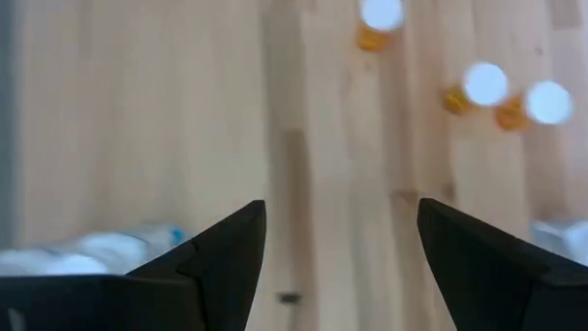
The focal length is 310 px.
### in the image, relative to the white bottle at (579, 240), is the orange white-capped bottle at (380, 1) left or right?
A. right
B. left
B

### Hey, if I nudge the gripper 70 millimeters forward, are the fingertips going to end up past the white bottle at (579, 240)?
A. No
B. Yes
A

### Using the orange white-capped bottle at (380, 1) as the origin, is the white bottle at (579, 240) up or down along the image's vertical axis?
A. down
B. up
A

